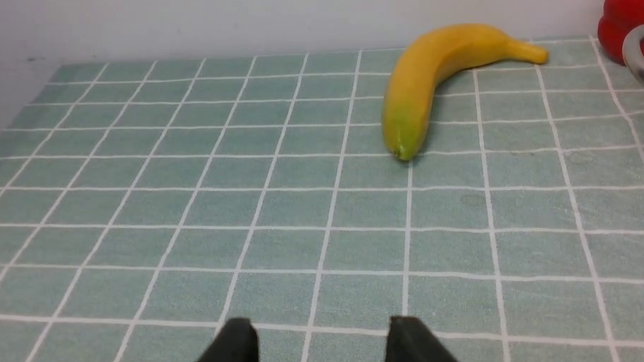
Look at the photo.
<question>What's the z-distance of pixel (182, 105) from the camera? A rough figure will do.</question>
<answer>about 51 cm</answer>
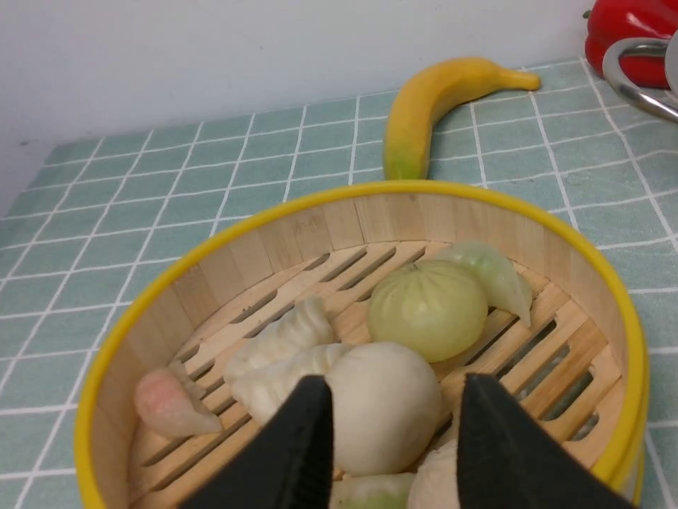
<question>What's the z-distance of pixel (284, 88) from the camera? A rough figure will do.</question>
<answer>about 55 cm</answer>
